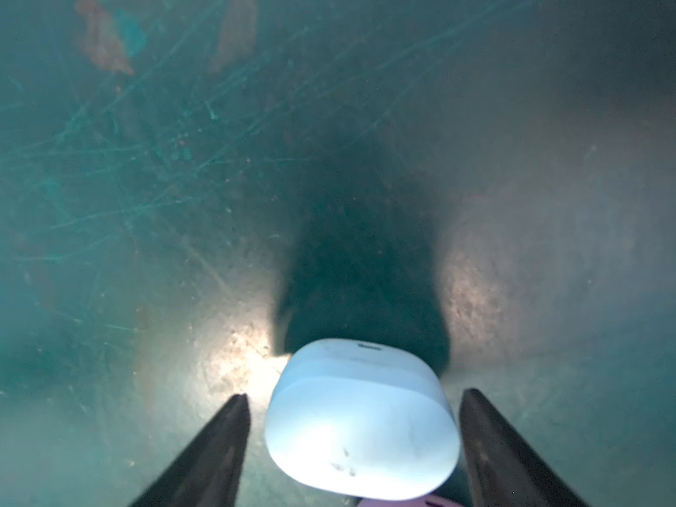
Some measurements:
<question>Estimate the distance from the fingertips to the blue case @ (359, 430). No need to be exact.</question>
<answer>0.01 m</answer>
